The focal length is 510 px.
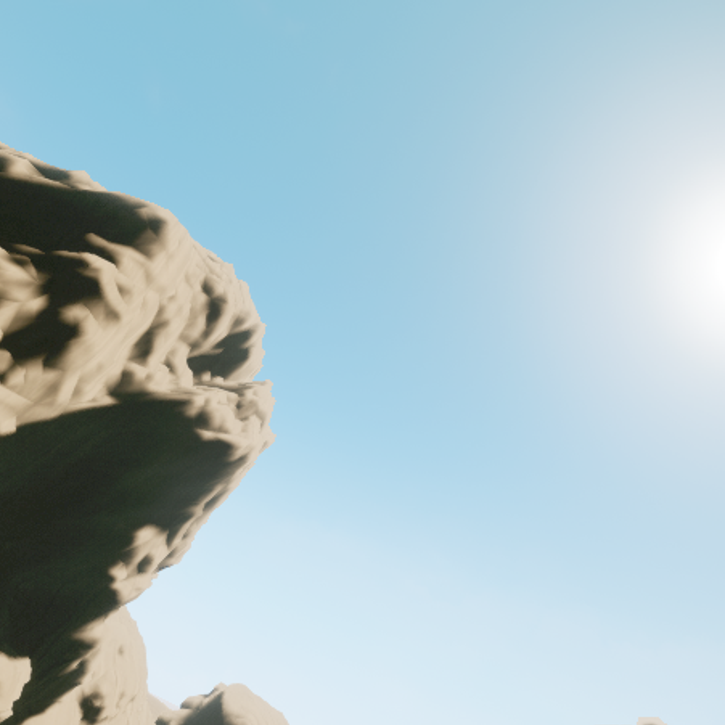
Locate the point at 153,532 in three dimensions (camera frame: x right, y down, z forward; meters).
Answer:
(-14.75, 11.86, 34.85)

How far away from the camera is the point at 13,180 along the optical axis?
24.0 meters

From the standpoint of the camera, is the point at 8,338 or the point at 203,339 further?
the point at 203,339

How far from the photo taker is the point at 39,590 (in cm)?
3124

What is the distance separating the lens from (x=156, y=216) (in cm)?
2845

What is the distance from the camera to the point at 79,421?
1074 inches

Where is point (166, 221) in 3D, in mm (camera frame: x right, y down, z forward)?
(-11523, -8250, 28805)

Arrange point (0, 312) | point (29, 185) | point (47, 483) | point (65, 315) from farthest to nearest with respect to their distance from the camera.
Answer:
point (47, 483) → point (29, 185) → point (65, 315) → point (0, 312)

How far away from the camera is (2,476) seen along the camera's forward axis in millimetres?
25702

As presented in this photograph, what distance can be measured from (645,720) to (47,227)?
5445 cm

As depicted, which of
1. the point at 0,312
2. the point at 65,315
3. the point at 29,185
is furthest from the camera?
the point at 29,185

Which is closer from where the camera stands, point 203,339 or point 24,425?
point 24,425

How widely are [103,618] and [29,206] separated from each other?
27750 millimetres

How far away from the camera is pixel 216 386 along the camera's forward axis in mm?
37370

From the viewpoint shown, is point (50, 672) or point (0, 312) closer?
point (0, 312)

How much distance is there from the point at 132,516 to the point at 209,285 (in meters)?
16.4

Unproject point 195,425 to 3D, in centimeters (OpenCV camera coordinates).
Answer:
(-1082, 396, 3199)

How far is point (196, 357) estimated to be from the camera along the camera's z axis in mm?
36319

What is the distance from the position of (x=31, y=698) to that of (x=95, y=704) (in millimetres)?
6186

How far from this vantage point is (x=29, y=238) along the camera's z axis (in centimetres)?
2311

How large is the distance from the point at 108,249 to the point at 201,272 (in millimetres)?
8221

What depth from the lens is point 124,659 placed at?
1695 inches

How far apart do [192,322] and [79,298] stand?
378 inches
